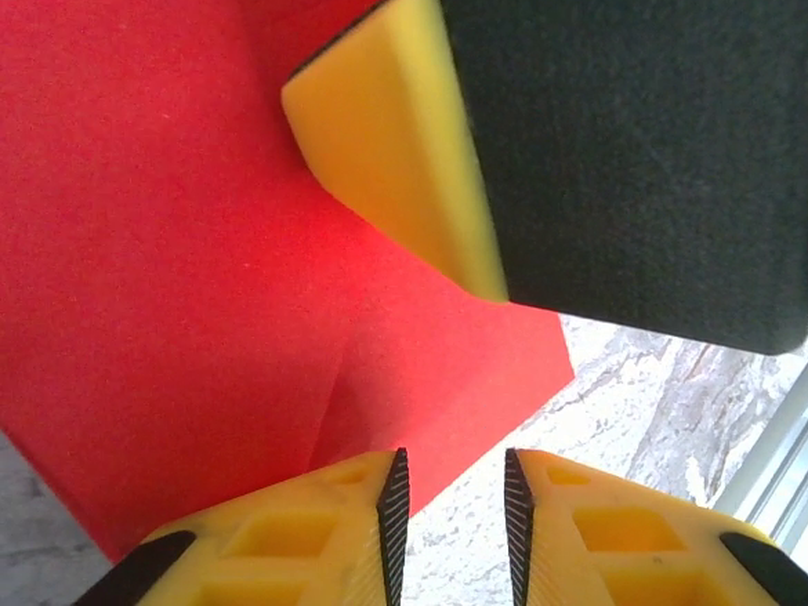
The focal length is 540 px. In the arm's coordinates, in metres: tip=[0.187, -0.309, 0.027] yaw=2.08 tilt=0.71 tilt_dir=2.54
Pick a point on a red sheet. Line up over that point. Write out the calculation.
Red sheet: pixel (213, 336)
Where the gripper would land: (404, 444)
Offset right in the image ≈ -0.034 m
Offset up in the image ≈ 0.027 m
Image right, in the arm's axes = (cos(yaw), sin(yaw)) = (cos(2.08), sin(2.08)) = (-0.487, 0.873)
Image up, in the arm's axes = (-sin(yaw), cos(yaw)) = (-0.873, -0.487)
Move = offset right · image right + offset up · image up = -0.034 · (-0.487, 0.873) + 0.027 · (-0.873, -0.487) = (-0.007, -0.043) m
New position = tip + move = (0.187, -0.309) + (-0.007, -0.043) = (0.180, -0.352) m
Length of the move = √((-0.007)² + (-0.043)²) = 0.044 m
Lined up before the move (within 0.02 m)? 0.044 ≥ 0.02, so no
